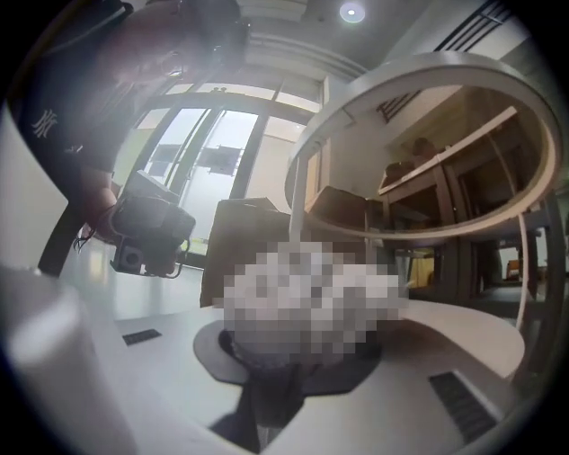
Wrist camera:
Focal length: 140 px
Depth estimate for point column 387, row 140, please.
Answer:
6.2 ft
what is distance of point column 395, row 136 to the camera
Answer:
5.6 ft
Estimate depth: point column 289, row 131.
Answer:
6.4 ft
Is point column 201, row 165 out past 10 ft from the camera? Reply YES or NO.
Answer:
NO
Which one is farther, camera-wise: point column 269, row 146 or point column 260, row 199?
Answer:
Point column 269, row 146
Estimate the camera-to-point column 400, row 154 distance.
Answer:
6.6 ft
